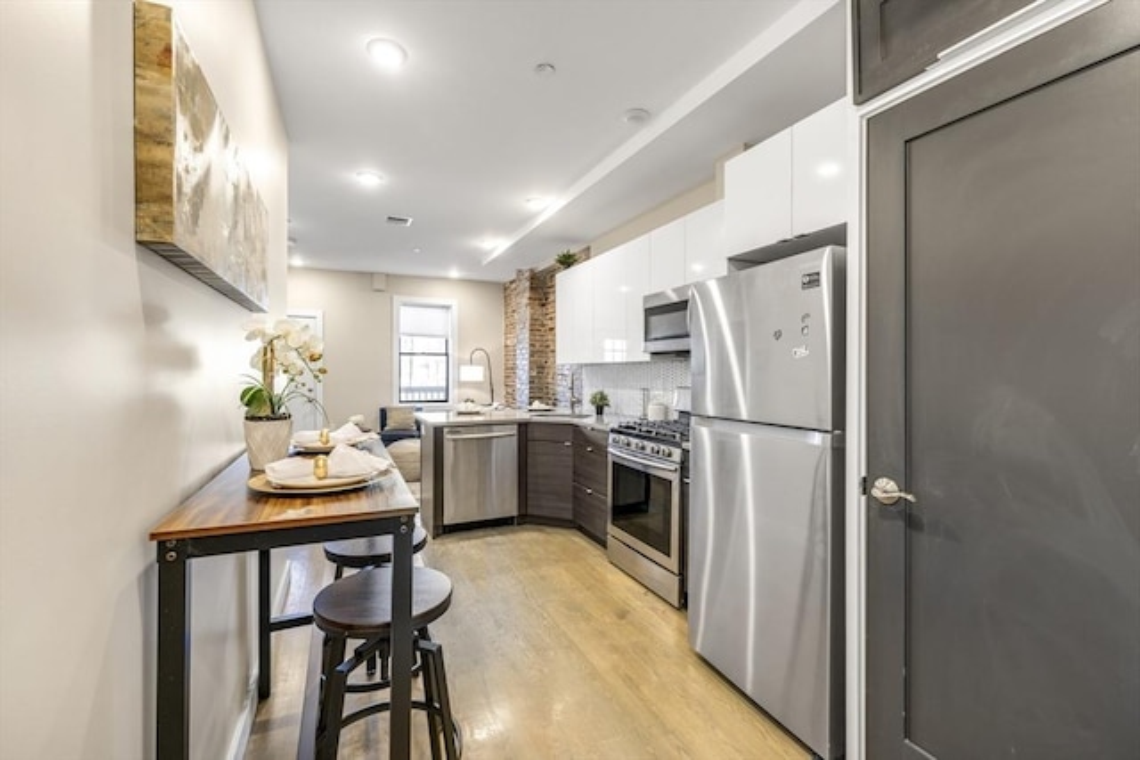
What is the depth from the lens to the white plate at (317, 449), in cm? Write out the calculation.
Edge pixels: (290, 450), (379, 439)
True size across the view ≈ 33.2 cm
Size in the image = √((379 - 290)² + (450 - 439)²) = 90 px
Focal length ≈ 510 px
Depth = focal length × true size / size in the image = 510 × 33.2 / 90 = 188.1 cm
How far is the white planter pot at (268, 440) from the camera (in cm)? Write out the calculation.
Edge pixels: (262, 417), (262, 471)
True size across the view ≈ 16.4 cm
Size in the image = 471 - 417 = 54 px
Depth = focal length × true size / size in the image = 510 × 16.4 / 54 = 154.9 cm
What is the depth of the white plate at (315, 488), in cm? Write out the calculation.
Edge pixels: (247, 483), (366, 486)
True size across the view ≈ 31.4 cm
Size in the image = √((366 - 247)² + (486 - 483)²) = 119 px
Depth = focal length × true size / size in the image = 510 × 31.4 / 119 = 134.6 cm
